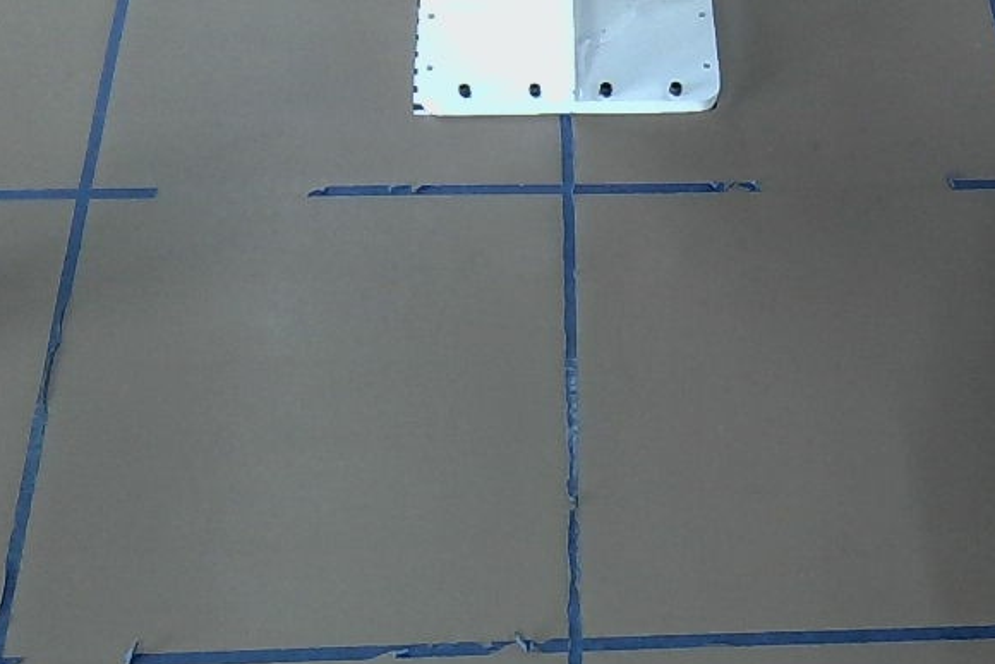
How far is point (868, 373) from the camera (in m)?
0.937
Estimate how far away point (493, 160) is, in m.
1.003
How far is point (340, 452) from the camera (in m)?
0.888
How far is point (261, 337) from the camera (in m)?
0.925
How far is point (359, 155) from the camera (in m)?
1.004
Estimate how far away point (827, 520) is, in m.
0.884
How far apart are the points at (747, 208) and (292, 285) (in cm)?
37.7
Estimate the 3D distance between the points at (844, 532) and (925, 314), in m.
0.209
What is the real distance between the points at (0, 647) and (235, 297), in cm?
31.2
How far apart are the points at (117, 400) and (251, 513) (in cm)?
14.3
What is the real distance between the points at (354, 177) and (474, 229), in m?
0.114
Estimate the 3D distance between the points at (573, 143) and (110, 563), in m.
0.502
